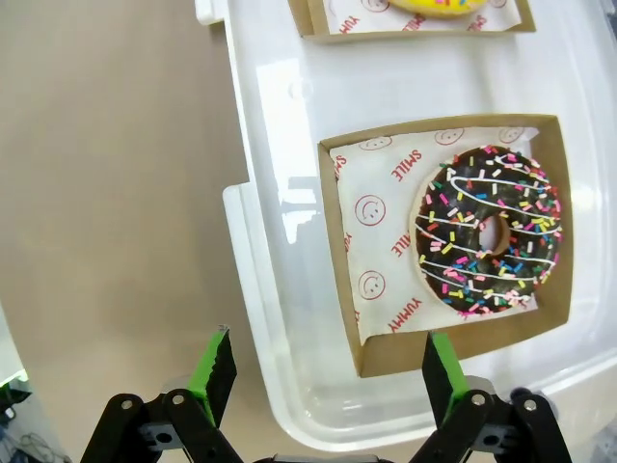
**Question:** How far from the camera would you say the spot at pixel (252, 42) is? No need to be exact. Say it as you would aloud.
**Answer:** Eighteen centimetres

**Question:** Next: the spot at pixel (512, 169) or the spot at pixel (101, 167), which is closer to the camera?
**Answer:** The spot at pixel (512, 169)

**Question:** Which one's further back, the spot at pixel (556, 39) or the spot at pixel (71, 315)?
**Answer:** The spot at pixel (71, 315)

